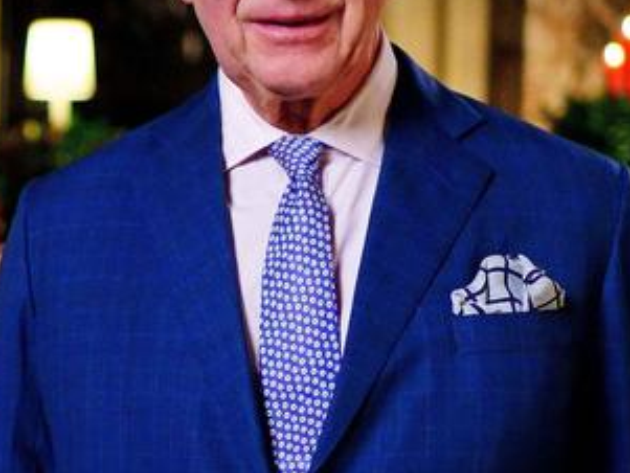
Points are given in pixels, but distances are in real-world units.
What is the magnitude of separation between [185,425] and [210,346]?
0.07m

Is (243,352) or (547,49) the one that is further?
(547,49)

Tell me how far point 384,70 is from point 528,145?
0.49ft

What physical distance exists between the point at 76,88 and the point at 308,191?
7601 mm

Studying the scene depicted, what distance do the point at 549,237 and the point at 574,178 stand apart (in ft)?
0.22

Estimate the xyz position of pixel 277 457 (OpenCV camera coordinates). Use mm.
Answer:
(-33, 190, 1783)

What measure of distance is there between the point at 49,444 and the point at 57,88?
7.57 metres

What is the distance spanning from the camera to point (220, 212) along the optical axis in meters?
1.85

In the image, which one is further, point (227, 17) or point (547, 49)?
point (547, 49)

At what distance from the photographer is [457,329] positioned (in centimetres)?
177

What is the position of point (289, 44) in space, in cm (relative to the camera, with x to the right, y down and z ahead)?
(-2, -17, 177)

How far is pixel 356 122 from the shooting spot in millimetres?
1891

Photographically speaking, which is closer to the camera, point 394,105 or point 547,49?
point 394,105

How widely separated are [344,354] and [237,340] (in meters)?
0.10

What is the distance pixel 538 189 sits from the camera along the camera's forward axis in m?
1.84

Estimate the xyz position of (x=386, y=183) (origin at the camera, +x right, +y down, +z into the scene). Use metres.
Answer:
(0.06, -0.05, 1.84)

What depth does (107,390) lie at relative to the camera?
181 centimetres

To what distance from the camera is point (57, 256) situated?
1.88 meters

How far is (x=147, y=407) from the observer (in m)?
1.80

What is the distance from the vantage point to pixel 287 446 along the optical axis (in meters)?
1.79

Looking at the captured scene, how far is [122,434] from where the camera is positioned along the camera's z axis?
1.80 meters
